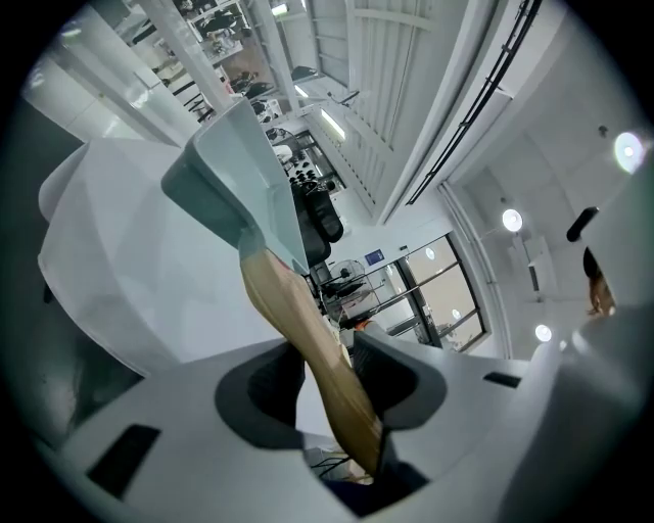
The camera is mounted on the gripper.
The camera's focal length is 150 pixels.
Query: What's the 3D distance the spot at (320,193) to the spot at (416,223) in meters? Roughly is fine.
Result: 3.8m
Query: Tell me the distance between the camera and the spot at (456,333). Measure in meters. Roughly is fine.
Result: 3.5m
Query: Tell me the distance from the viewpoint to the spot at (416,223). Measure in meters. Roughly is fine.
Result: 3.8m
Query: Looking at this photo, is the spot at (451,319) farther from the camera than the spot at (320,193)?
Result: yes
